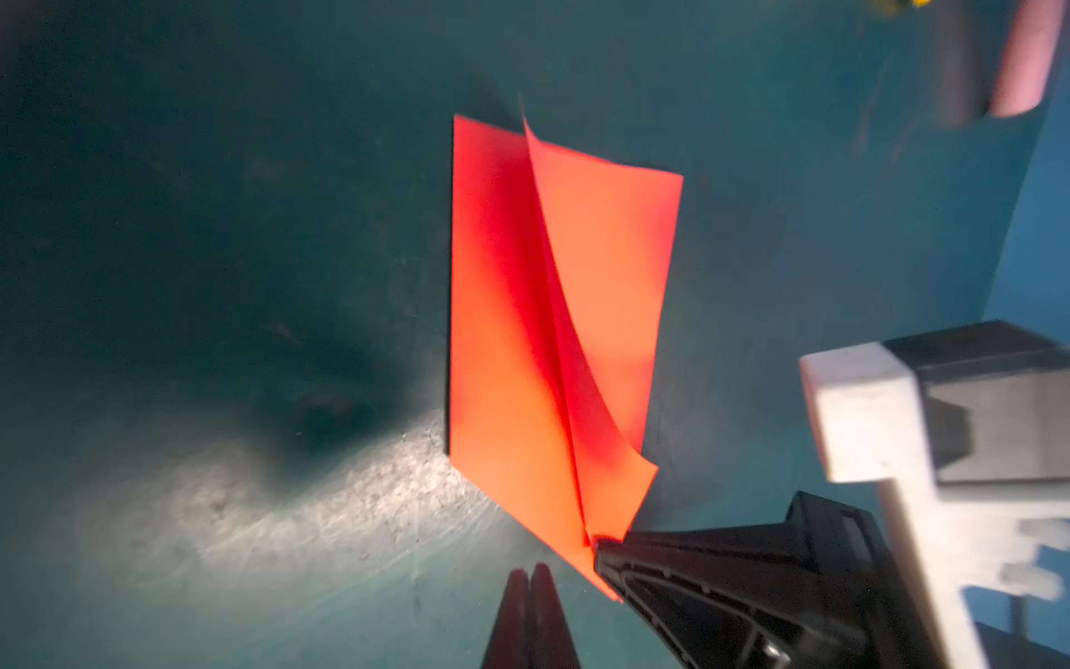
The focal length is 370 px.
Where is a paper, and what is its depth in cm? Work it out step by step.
Location: (562, 219)
Opposite edges: (533, 533), (568, 150)
Size in the image = sqrt((568 - 533)^2 + (533 - 150)^2) = 385 px
Real size: about 14.5 cm
Depth = focal length * real size / size in the image = 370 * 14.5 / 385 = 13.9 cm
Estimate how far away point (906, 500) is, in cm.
8.9
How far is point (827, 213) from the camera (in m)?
0.22
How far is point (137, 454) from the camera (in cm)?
9.7
